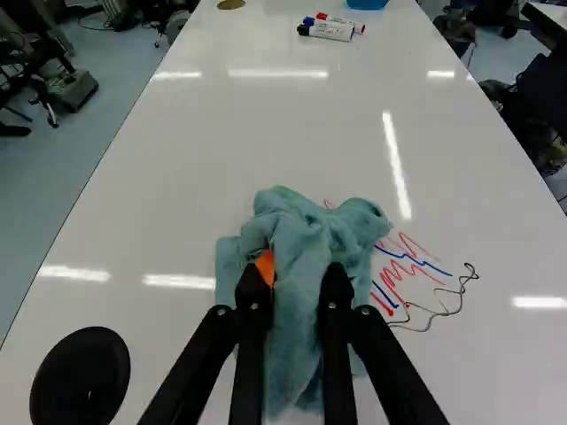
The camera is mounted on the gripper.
Question: Which is more close to camera, point (112, 99) or point (504, 278)?
Answer: point (504, 278)

Question: Which is more close to camera, the round black grommet located at (81, 376) or point (300, 146)?
Answer: round black grommet located at (81, 376)

Question: Which is more close to camera, point (506, 15) or the white table located at (195, 213)?
Answer: white table located at (195, 213)

Question: Which is more close to camera, point (493, 34) or point (481, 258)?
Answer: point (481, 258)

Question: Give me the depth of point (171, 257). [millimetres]
Answer: 224

Question: I need the actual distance from the round black grommet located at (81, 376) to the white table located at (195, 213), not the on-screen one. [millimetres]
Answer: 173

Question: Using depth, how far is point (112, 99) from point (506, 15) (millimetres)?
Answer: 3965

